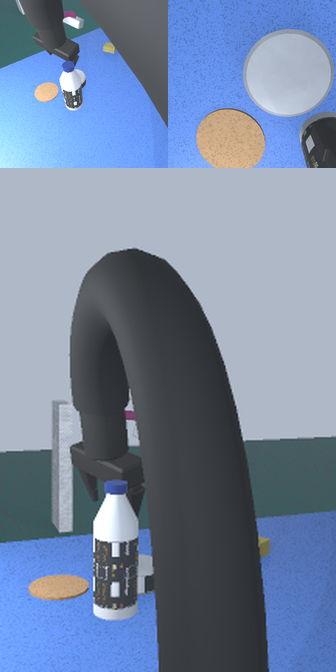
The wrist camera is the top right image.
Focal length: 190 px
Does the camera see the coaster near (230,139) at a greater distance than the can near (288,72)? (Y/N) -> Y
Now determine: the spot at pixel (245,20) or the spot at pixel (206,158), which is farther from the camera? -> the spot at pixel (206,158)
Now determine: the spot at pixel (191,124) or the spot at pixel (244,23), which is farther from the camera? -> the spot at pixel (191,124)
